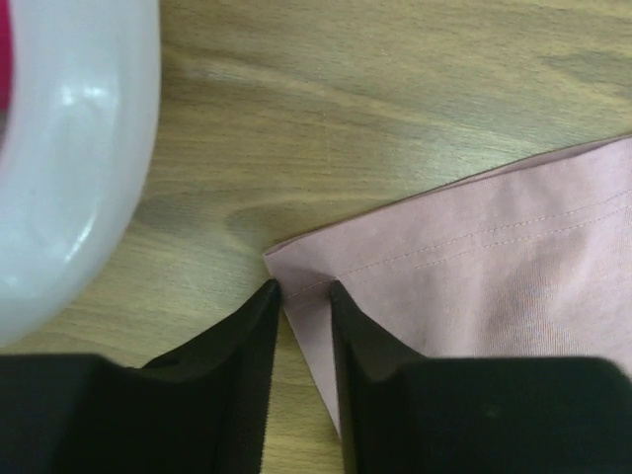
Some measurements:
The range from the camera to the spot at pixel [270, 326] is 12.3 cm.
